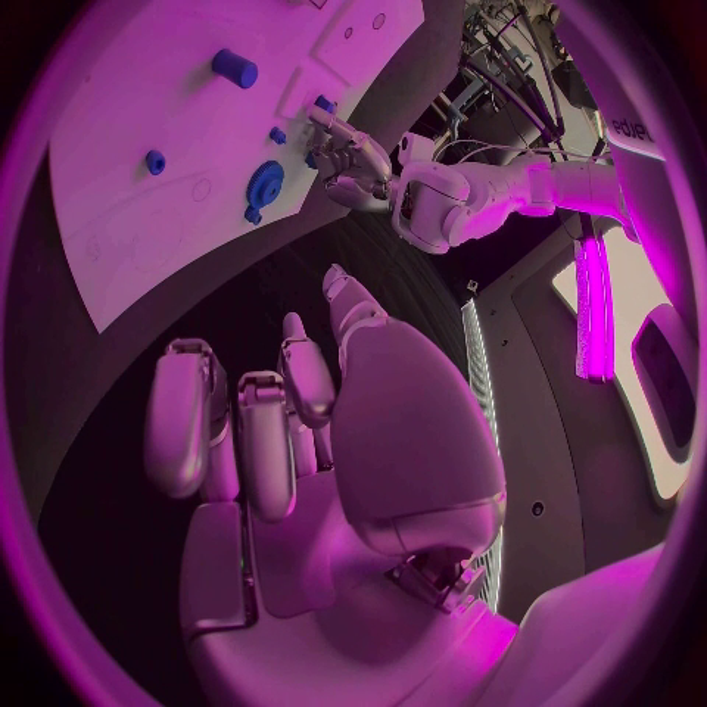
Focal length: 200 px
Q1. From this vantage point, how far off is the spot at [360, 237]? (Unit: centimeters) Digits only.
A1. 130.7

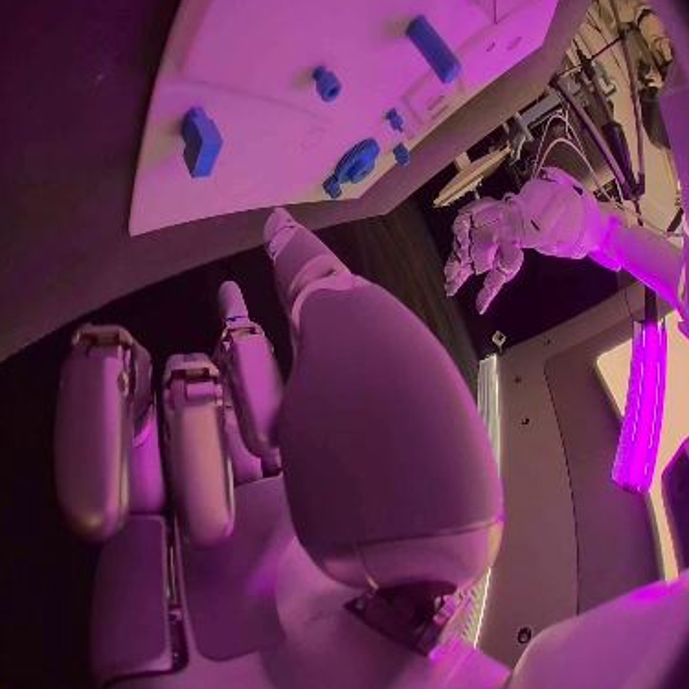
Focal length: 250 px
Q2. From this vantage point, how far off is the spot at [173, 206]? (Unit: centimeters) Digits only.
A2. 13.9

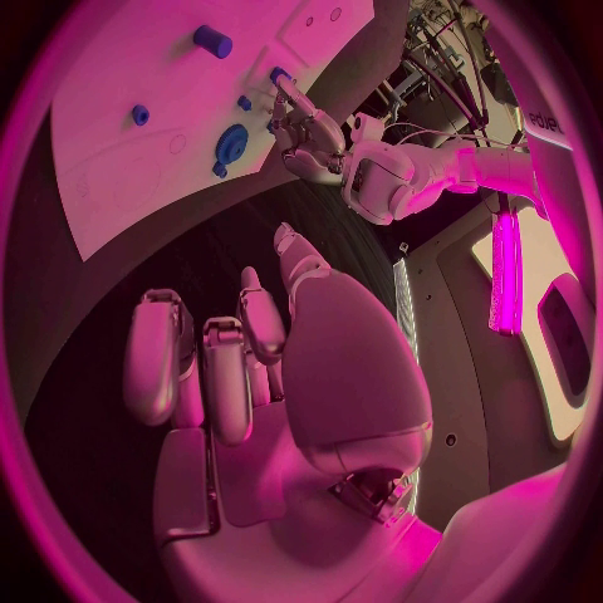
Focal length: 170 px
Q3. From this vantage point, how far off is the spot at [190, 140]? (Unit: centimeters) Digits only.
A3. 15.1

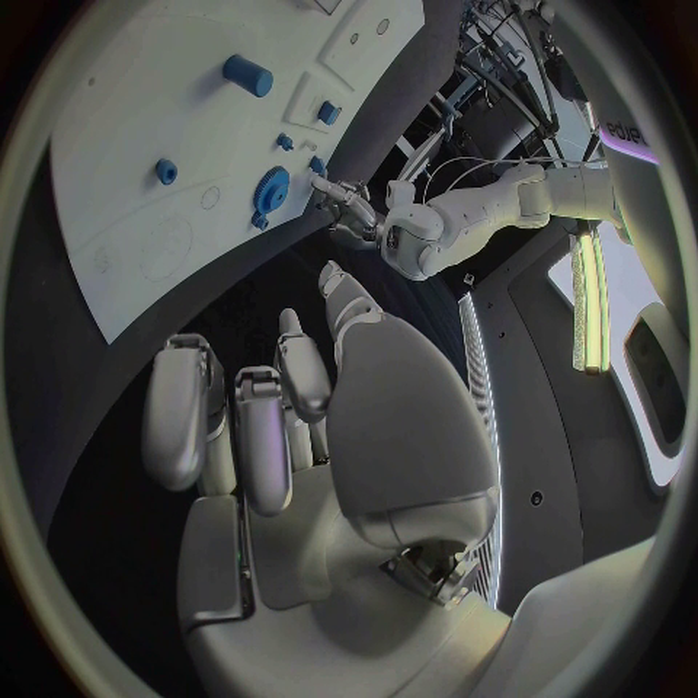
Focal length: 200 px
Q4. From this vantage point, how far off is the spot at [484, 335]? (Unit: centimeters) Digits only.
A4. 178.6

